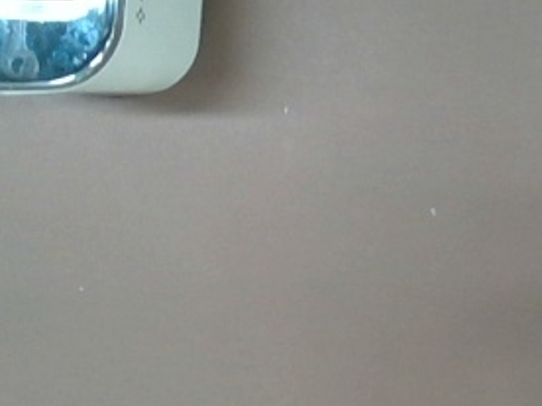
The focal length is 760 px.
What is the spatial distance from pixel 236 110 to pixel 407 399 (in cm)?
27.0

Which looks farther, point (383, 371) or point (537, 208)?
point (383, 371)

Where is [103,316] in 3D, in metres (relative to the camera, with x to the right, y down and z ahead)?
(-0.136, 0.095, 0.651)

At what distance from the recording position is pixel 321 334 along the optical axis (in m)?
0.617

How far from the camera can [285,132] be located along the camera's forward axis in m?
0.601

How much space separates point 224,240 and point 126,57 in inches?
7.81

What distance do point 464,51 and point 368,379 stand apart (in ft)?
0.893

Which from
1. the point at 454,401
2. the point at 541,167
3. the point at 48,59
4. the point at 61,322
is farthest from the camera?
the point at 61,322

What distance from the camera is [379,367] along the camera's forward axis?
61.1 cm

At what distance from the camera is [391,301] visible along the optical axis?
1.976 ft

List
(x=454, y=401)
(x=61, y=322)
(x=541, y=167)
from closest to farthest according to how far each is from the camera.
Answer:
(x=541, y=167) → (x=454, y=401) → (x=61, y=322)

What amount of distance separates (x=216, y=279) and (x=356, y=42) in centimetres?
21.9

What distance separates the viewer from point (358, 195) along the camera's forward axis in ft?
1.956

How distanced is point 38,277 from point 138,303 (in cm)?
8.6

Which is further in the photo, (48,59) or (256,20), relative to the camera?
(256,20)

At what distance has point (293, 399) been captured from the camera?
62.9cm

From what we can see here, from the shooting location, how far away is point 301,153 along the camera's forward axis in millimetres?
601

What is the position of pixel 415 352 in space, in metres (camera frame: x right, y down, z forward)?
(0.117, 0.121, 0.604)

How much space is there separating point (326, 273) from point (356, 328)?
0.051 meters

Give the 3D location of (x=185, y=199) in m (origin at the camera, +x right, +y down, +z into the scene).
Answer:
(-0.066, -0.002, 0.624)

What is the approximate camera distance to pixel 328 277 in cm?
60.9

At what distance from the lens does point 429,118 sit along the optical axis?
1.896 ft

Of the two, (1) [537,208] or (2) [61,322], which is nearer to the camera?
(1) [537,208]
